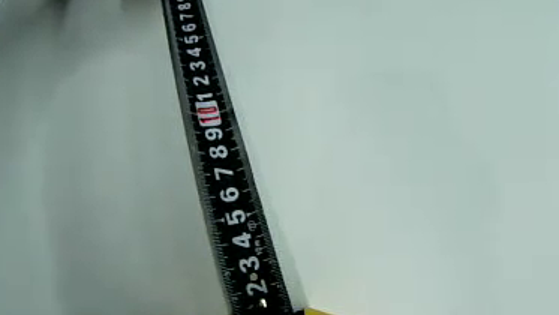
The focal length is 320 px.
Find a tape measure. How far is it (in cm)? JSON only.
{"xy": [242, 240], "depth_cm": 11.4}
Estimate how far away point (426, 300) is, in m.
0.13
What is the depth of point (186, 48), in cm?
14.5
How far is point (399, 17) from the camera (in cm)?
17.9
